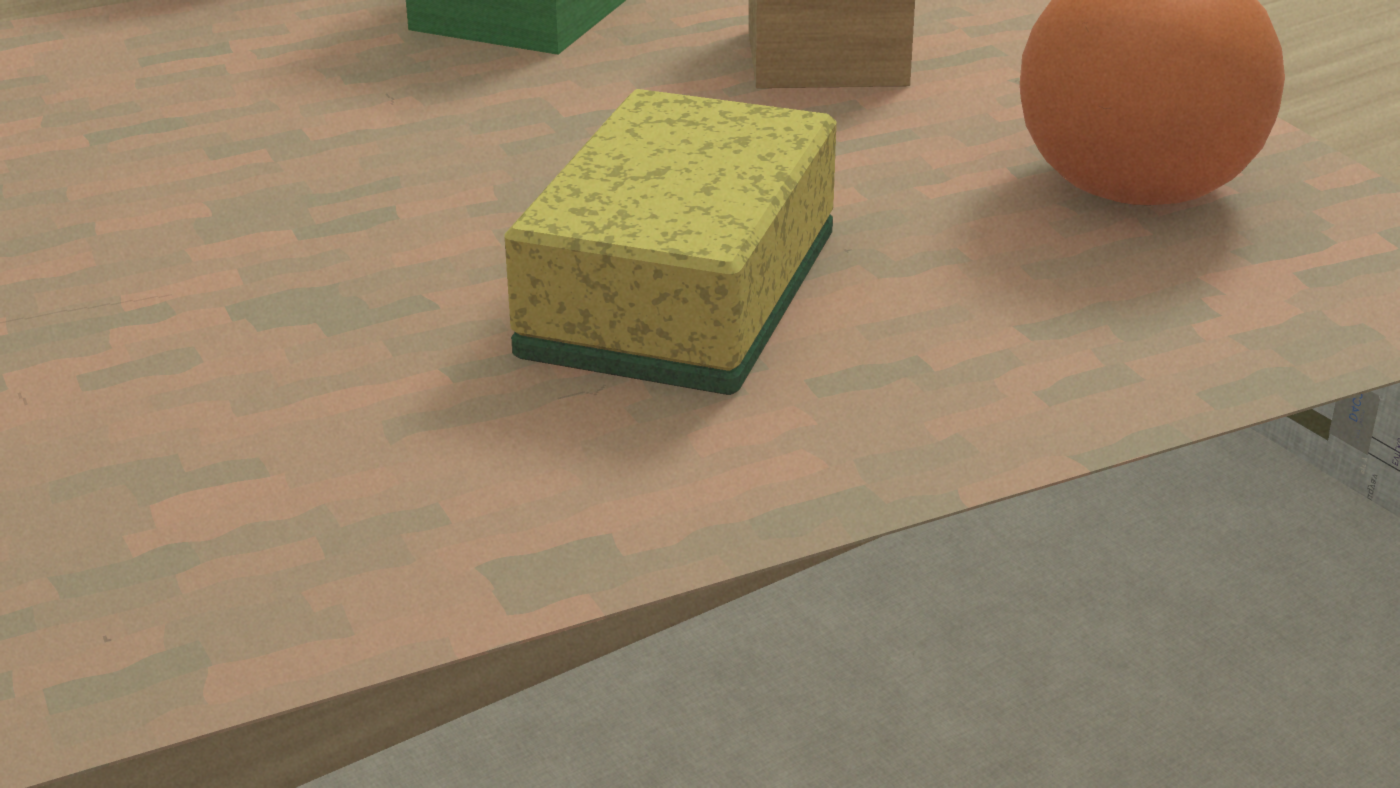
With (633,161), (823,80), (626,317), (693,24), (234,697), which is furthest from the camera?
(693,24)

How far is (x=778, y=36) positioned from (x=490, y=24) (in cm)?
9.9

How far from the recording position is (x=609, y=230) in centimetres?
43.7

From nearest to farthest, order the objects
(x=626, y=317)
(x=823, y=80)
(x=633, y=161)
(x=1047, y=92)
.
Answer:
1. (x=626, y=317)
2. (x=633, y=161)
3. (x=1047, y=92)
4. (x=823, y=80)

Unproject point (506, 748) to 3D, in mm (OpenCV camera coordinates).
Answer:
(-156, 285, 1538)

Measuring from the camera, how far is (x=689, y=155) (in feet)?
1.542

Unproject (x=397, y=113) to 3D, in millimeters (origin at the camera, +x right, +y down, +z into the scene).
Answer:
(-91, -84, 575)

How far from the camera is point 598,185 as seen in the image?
17.96 inches

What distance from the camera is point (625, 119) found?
48.8 cm

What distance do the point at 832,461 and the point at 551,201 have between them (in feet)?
0.305

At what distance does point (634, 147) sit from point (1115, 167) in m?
0.126

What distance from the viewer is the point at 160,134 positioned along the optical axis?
56.3 cm

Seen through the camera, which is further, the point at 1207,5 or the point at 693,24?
the point at 693,24

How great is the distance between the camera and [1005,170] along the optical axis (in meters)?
0.541

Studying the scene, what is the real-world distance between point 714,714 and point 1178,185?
1125 mm

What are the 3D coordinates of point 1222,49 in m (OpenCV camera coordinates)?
(0.132, -0.087, 0.481)

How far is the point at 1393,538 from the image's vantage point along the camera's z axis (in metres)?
1.770

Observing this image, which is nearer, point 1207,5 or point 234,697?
point 234,697

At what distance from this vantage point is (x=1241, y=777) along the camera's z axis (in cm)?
150.6

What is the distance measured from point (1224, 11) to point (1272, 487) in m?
1.429

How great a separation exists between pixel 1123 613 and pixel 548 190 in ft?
4.309

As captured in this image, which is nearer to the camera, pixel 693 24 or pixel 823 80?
pixel 823 80

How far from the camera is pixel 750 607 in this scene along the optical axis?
168.8 cm
